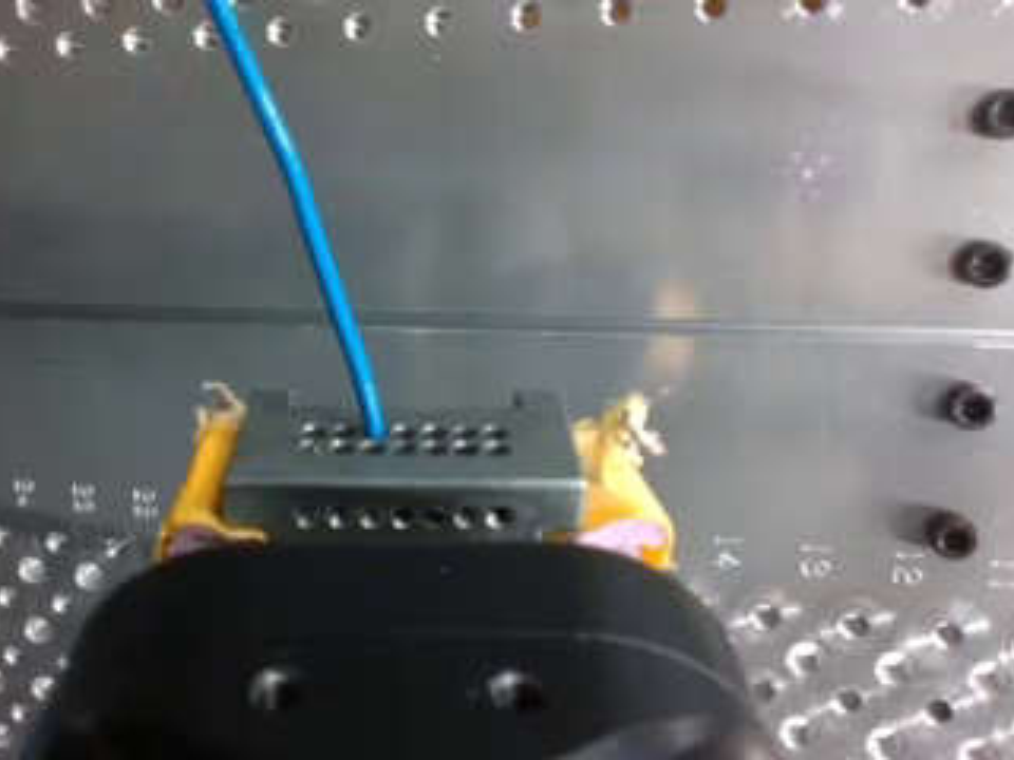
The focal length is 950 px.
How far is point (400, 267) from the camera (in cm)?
23.7
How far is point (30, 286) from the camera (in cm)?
26.9
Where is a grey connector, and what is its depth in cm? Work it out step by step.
Position in the image: (404, 505)
Endpoints: (232, 465), (578, 465)
Size in the image = 578 − 232 = 346 px
True size ≈ 4.3 cm
Depth = focal length × true size / size in the image = 950 × 4.3 / 346 = 11.8 cm
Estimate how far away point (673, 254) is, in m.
0.218
